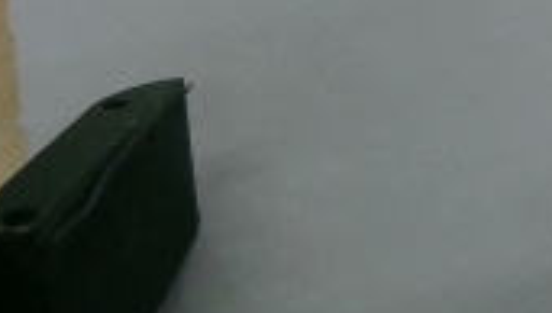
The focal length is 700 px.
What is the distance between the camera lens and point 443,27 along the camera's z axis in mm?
115

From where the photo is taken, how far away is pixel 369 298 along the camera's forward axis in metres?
0.101

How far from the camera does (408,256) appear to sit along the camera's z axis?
10.2 cm

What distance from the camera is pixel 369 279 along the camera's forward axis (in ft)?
0.334

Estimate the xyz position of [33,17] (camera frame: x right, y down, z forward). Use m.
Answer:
(-0.042, -0.025, 0.130)

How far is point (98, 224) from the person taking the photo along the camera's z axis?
73mm

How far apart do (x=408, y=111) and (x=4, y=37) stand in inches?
3.33

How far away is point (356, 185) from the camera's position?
10.8cm

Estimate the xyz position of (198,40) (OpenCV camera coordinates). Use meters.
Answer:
(-0.013, -0.020, 0.123)

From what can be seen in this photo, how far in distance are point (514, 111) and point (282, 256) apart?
42 mm

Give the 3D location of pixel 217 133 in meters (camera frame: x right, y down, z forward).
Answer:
(-0.009, -0.004, 0.115)

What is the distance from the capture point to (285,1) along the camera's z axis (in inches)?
4.83

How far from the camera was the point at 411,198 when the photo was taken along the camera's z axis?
0.345ft

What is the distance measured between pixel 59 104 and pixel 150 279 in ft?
0.159

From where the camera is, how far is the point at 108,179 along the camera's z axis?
0.245ft

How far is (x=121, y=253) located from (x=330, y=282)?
3.6 cm
